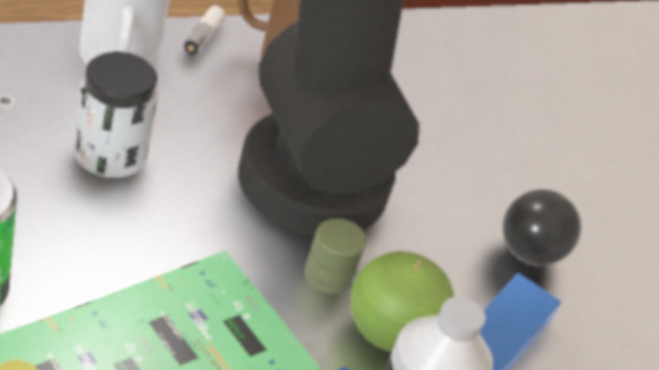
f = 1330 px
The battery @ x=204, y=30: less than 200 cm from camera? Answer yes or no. Yes.
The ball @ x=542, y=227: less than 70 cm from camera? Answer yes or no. No.
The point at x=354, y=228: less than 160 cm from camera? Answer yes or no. Yes.
